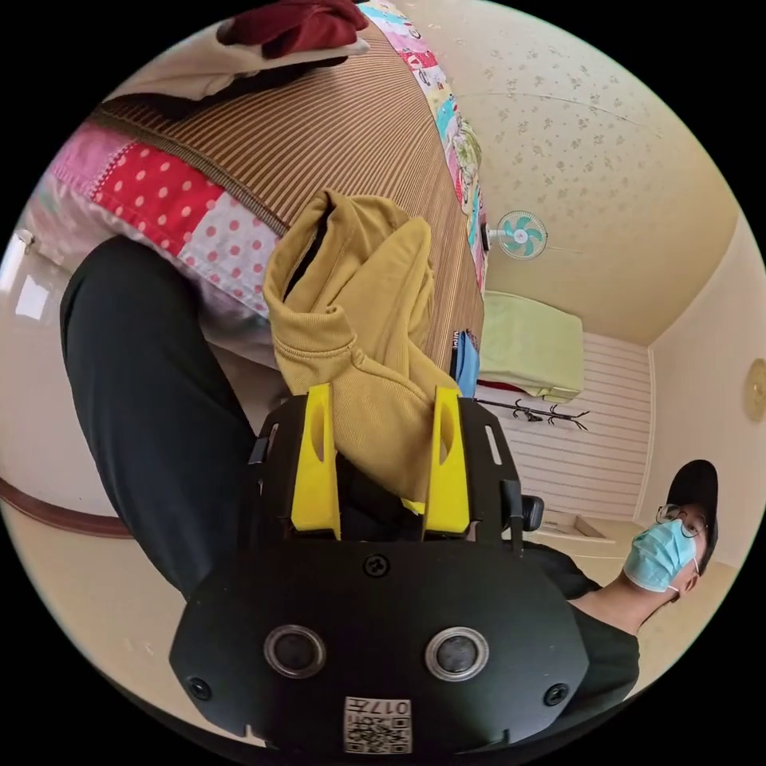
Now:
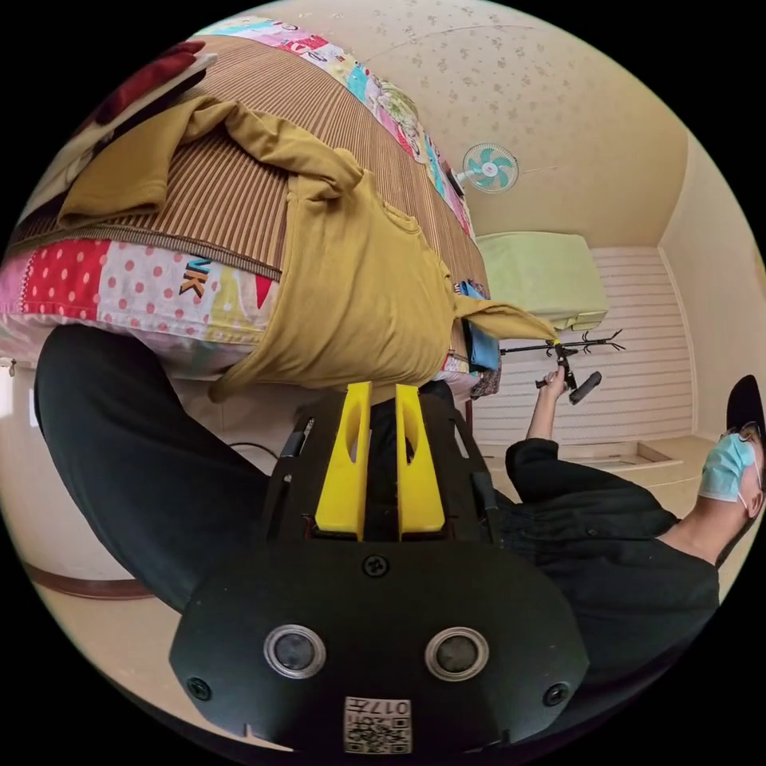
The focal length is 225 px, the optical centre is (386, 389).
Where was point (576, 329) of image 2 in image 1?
[546, 400]
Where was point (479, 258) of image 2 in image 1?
[482, 311]
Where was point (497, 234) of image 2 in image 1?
[503, 293]
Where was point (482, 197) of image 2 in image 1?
[503, 258]
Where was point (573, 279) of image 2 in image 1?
[558, 355]
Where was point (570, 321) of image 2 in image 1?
[544, 391]
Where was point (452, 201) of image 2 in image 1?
[476, 254]
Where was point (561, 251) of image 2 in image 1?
[556, 327]
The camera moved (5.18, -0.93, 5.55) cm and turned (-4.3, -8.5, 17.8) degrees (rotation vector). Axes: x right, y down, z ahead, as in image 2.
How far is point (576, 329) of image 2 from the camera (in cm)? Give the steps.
Match in image 1: (546, 400)
Lens distortion: too large to triangulate
Depth ≈ 172.0 cm
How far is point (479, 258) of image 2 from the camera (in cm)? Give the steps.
Match in image 1: (482, 311)
Lens distortion: too large to triangulate
Depth ≈ 113.7 cm
